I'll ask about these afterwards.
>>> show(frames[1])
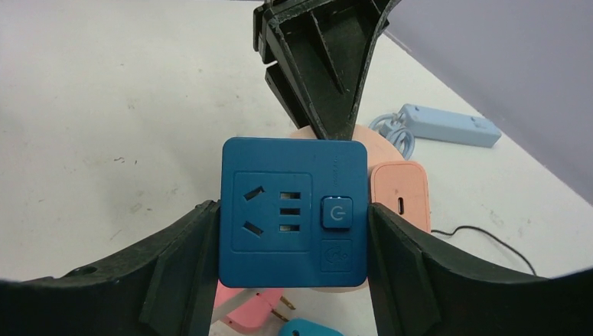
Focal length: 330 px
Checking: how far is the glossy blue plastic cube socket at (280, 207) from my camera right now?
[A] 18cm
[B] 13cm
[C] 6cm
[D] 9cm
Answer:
[B] 13cm
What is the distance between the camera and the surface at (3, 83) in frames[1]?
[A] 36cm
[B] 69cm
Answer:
[A] 36cm
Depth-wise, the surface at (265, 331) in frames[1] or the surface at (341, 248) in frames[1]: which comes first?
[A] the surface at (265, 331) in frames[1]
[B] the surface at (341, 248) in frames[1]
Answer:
[B] the surface at (341, 248) in frames[1]
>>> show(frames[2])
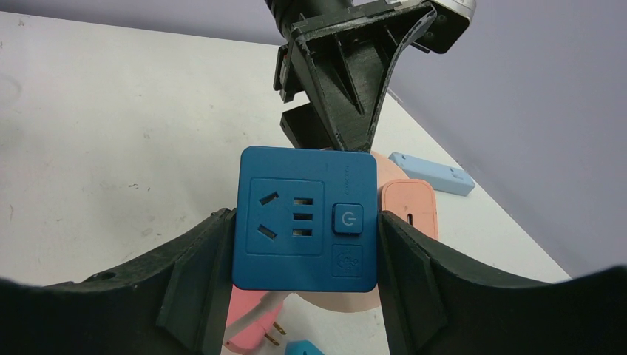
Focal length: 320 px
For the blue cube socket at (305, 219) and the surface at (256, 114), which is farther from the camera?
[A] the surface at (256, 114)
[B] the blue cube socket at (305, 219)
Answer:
[A] the surface at (256, 114)
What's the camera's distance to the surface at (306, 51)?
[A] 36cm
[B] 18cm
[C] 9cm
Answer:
[B] 18cm
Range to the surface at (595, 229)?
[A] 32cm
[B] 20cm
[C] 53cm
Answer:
[C] 53cm
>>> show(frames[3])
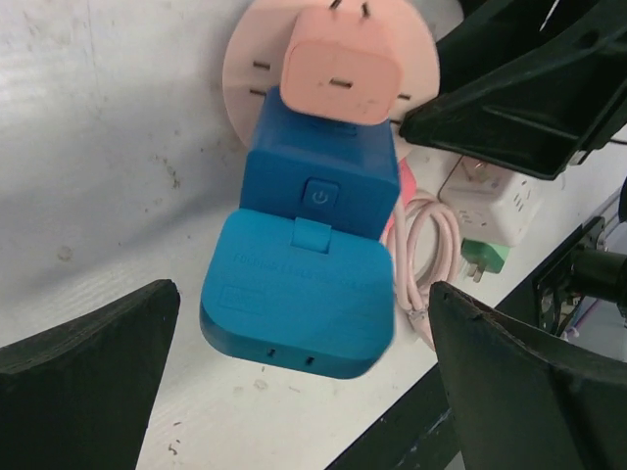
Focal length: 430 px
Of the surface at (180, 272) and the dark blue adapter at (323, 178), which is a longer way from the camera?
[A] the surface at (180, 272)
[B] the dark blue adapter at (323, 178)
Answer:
[A] the surface at (180, 272)
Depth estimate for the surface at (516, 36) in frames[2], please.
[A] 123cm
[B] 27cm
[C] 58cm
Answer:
[C] 58cm
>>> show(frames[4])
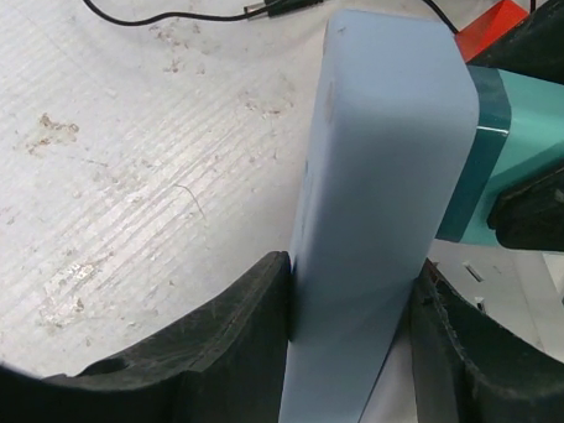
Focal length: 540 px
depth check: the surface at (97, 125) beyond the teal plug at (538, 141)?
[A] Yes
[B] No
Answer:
[A] Yes
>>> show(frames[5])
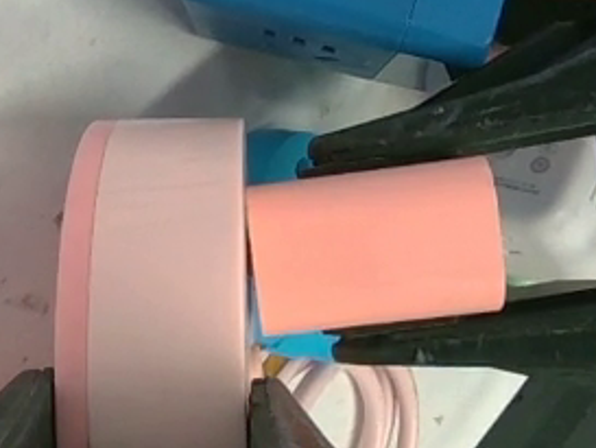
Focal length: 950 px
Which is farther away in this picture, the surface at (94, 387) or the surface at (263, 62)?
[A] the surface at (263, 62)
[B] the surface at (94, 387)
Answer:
[A] the surface at (263, 62)
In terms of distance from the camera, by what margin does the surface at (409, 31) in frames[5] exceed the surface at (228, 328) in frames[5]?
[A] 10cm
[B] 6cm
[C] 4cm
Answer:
[C] 4cm
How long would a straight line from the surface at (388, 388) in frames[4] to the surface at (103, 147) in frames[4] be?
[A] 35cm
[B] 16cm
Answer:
[B] 16cm
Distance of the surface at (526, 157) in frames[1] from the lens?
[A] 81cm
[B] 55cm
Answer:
[B] 55cm
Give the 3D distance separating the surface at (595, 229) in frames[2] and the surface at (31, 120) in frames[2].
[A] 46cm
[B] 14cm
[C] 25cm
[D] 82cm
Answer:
[D] 82cm
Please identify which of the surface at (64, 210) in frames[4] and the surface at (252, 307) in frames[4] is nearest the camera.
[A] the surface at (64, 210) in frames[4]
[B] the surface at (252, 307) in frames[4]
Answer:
[B] the surface at (252, 307) in frames[4]
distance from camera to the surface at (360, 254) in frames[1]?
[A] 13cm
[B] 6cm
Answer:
[A] 13cm
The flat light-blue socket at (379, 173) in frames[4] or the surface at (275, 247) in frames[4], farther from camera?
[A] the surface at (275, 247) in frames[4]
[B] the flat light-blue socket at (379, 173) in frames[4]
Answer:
[A] the surface at (275, 247) in frames[4]
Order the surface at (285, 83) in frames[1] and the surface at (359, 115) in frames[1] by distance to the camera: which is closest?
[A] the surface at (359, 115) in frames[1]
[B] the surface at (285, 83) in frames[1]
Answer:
[B] the surface at (285, 83) in frames[1]
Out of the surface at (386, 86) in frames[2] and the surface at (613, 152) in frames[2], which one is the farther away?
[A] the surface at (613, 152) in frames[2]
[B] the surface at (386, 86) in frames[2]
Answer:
[A] the surface at (613, 152) in frames[2]
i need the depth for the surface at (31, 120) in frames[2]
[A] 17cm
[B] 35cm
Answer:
[B] 35cm
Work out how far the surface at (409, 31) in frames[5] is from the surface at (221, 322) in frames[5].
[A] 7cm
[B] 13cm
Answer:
[A] 7cm
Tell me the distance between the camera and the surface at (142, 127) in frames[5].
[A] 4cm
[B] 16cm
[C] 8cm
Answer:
[B] 16cm
